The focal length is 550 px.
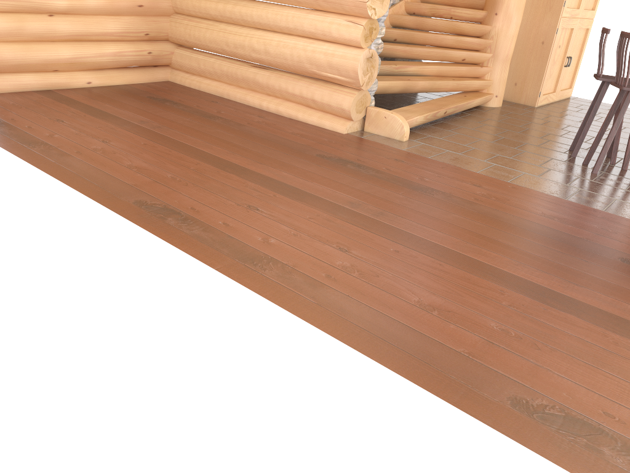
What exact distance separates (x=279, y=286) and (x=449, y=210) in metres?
1.80

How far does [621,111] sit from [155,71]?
5636 mm

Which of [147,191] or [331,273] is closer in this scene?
[331,273]

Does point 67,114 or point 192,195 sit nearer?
point 192,195

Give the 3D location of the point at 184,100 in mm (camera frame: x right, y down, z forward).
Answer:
(-1569, -1643, 6580)

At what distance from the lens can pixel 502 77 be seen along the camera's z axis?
8089 mm

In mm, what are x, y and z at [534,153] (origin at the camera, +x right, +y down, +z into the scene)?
(2389, -901, 5944)

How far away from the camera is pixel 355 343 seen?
2.50 meters

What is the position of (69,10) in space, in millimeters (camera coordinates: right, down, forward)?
(-2797, -2573, 6225)

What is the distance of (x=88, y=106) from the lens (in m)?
5.84

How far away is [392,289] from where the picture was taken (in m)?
2.98

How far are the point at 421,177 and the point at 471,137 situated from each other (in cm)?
190

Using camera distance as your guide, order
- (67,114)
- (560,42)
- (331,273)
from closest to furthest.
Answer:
1. (331,273)
2. (67,114)
3. (560,42)

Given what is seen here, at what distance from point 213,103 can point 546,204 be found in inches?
158

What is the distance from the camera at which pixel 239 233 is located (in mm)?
3420

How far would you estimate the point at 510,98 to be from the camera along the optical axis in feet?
28.8

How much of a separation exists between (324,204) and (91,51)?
14.0 ft

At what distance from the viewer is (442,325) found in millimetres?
2706

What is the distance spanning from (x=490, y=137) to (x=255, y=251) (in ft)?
13.7

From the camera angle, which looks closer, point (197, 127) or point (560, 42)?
point (197, 127)

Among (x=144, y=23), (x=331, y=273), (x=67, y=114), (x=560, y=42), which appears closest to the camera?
(x=331, y=273)

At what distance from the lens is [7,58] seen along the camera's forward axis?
5.86 m

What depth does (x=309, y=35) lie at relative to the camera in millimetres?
5916
